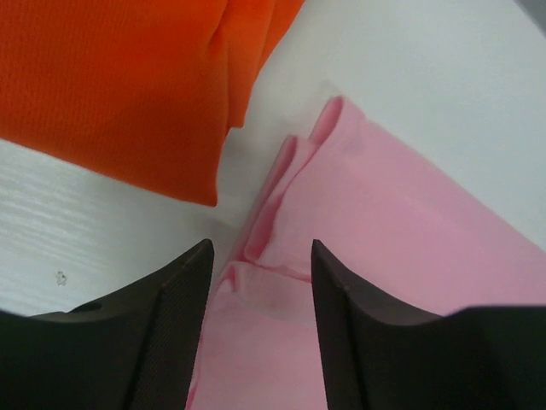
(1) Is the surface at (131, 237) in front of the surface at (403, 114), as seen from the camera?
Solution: yep
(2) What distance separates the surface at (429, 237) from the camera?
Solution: around 24.6 cm
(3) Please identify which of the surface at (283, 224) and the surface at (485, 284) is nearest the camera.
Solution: the surface at (283, 224)
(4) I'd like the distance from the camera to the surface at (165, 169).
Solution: around 11.4 cm
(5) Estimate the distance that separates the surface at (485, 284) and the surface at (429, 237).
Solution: around 8.3 cm
